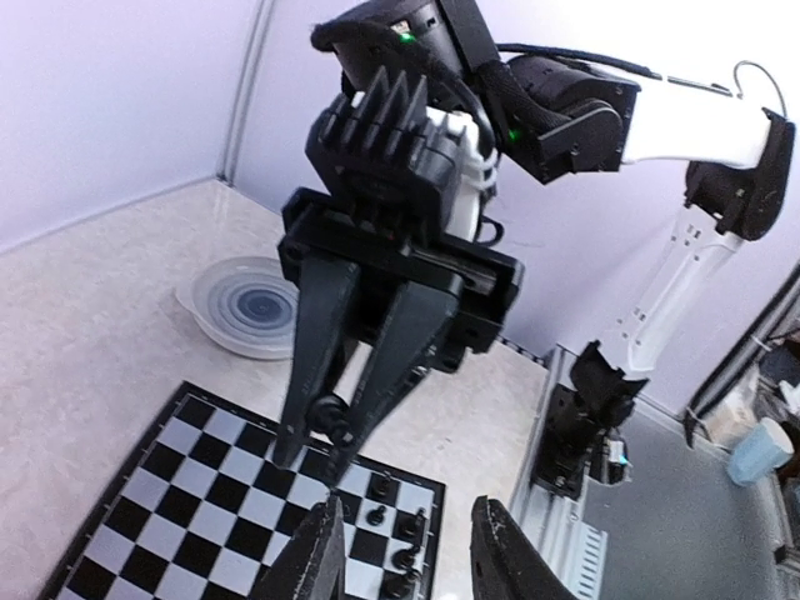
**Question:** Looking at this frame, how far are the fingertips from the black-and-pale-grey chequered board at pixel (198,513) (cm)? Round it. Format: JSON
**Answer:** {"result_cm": 29}

